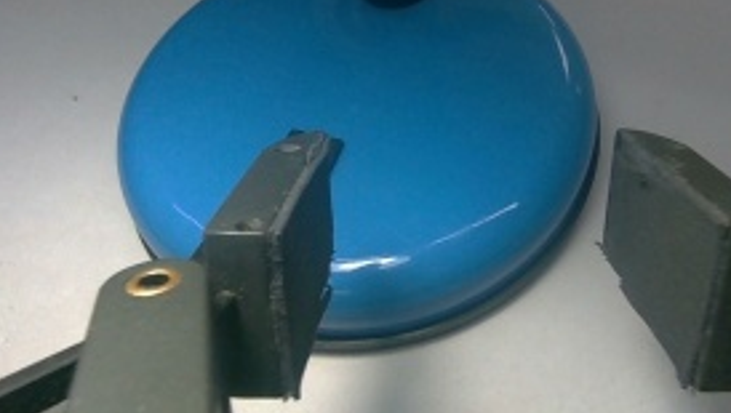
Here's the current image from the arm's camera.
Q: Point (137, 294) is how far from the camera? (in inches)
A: Roughly 2.8 inches.
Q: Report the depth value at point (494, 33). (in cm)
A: It's 16.5 centimeters away.
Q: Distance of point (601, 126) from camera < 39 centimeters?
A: yes
